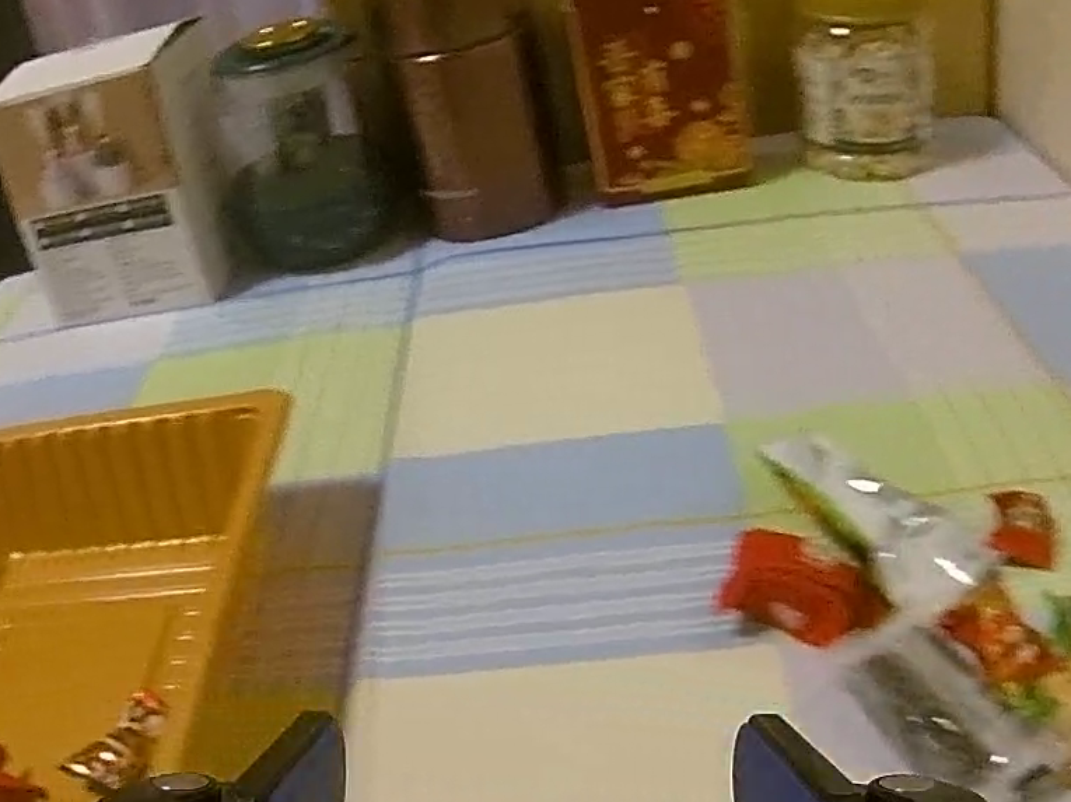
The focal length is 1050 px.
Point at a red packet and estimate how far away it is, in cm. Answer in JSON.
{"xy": [787, 587], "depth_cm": 38.8}
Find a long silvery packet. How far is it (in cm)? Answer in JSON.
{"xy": [878, 529], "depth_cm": 40.1}
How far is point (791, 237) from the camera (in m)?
0.647
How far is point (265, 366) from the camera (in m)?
0.635
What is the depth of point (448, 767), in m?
0.377
